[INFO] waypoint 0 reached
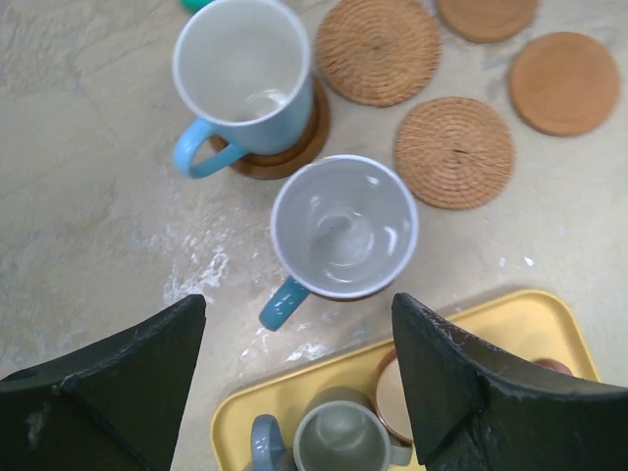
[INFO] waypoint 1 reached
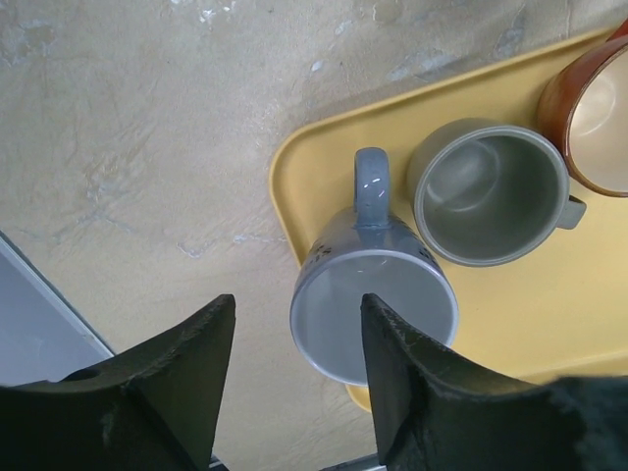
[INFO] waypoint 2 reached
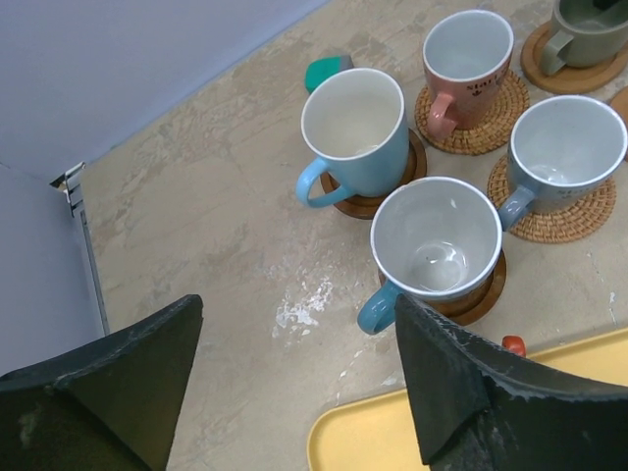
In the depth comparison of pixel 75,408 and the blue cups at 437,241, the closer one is pixel 75,408.
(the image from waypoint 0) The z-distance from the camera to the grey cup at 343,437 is 30 centimeters.
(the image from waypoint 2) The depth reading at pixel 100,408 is 8 centimeters.
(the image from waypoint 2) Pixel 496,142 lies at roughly 36 centimeters from the camera.
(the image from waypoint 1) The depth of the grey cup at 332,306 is 16 centimeters.
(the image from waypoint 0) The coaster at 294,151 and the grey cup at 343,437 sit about 24 centimeters from each other.
